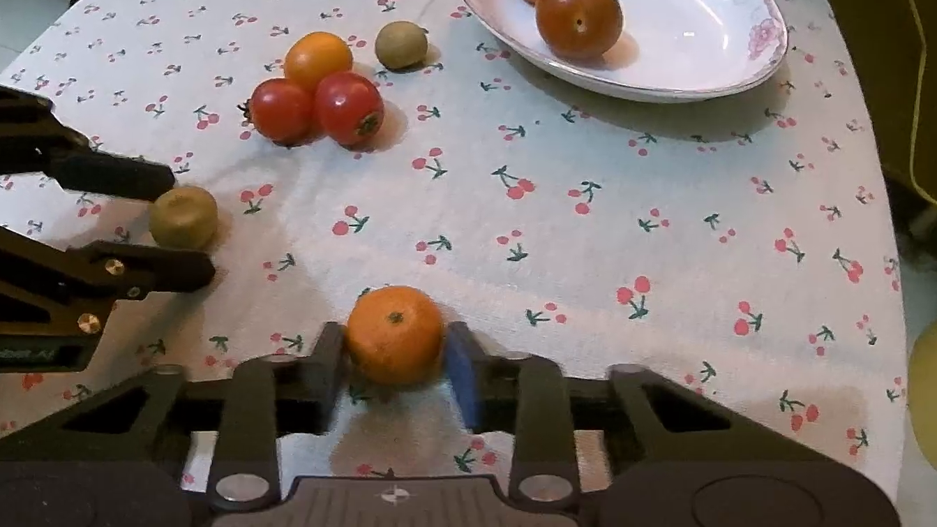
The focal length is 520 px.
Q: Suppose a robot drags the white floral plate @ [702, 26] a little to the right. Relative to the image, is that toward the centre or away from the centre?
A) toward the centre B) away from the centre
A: B)
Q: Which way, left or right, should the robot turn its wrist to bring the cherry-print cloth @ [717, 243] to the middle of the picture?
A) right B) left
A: A)
